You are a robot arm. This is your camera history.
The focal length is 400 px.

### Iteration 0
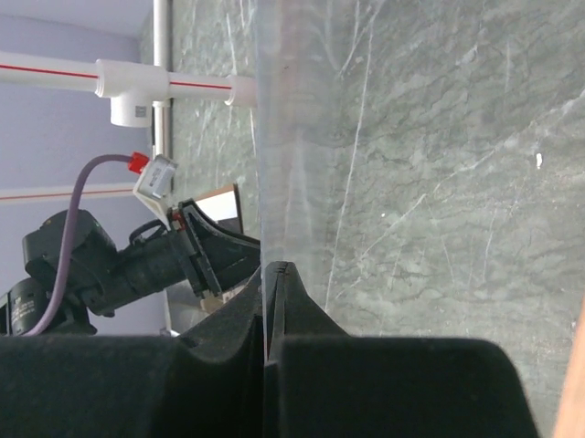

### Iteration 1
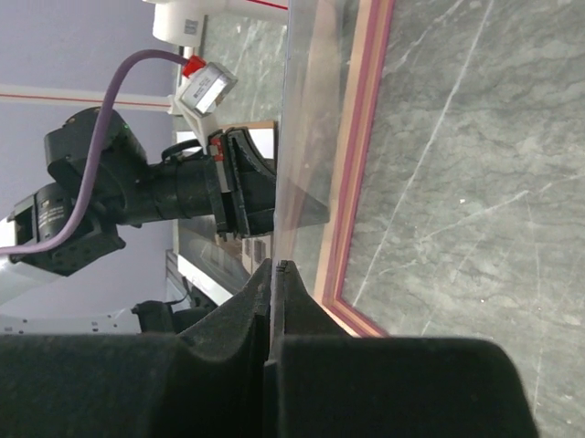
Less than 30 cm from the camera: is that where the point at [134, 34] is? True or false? False
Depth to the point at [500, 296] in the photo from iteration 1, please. 27.1 cm
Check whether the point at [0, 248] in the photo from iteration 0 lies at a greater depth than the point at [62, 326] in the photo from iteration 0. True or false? True
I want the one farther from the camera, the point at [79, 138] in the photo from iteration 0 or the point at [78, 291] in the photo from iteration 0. The point at [79, 138] in the photo from iteration 0
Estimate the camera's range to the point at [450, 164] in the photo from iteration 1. 29.7 cm
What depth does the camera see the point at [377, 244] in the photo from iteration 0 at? 34.5 cm
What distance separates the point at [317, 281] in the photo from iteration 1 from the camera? 41.9 cm
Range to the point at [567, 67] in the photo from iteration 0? 21.4 cm
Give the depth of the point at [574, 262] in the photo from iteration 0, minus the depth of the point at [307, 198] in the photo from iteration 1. -19.3 cm
